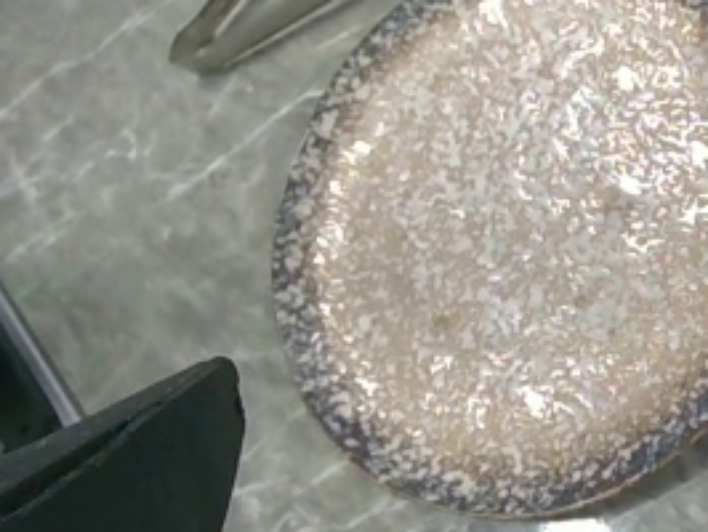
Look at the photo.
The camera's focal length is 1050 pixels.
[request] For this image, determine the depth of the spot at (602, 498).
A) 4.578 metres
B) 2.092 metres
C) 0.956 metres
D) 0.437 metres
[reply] D)
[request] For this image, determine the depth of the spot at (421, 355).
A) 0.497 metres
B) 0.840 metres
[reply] A)
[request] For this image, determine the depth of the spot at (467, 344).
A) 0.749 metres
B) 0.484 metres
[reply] B)
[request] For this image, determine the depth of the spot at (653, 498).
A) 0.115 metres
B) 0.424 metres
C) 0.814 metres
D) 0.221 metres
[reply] B)
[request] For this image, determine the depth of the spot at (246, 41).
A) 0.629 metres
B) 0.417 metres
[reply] A)
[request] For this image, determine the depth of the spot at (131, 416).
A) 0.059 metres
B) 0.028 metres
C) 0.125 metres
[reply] C)
